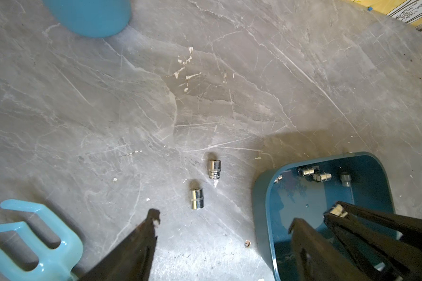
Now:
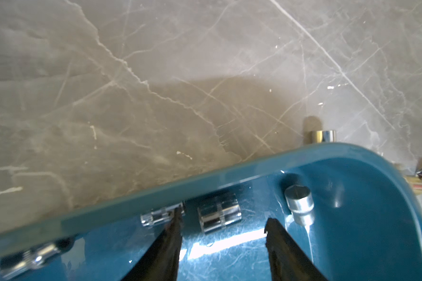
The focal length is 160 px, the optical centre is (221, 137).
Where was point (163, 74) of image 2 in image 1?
[301, 125]
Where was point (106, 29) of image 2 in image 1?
[286, 108]
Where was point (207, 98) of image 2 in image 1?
[314, 136]
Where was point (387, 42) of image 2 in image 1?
[371, 123]
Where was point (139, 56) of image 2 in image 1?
[294, 118]
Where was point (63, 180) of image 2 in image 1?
[273, 158]
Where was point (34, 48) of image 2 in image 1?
[267, 112]
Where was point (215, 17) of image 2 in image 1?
[316, 108]
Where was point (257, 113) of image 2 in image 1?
[329, 144]
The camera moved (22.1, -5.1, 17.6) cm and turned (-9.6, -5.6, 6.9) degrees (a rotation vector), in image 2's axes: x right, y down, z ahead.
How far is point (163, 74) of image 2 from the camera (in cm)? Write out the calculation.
Match in image 1: (301, 125)
Lens distortion: small
Without the rotation = (301, 125) rotated by (9.6, 5.6, -6.9) degrees = (321, 84)
Shift in x = 321 - 163 = 158 px
Pixels from centre = 321 - 221 = 100 px
Depth = (focal length * move right - pixels from centre * move ahead) / shift = (160 * 22.1 - 100 * 17.6) / 158 = (3536 - 1760) / 158 = 1776 / 158 = 11.2 cm
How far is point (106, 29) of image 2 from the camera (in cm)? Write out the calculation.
Match in image 1: (286, 108)
Lens distortion: small, but non-square pixels can throw off triangulation
Depth by eye ≈ 10.6 cm
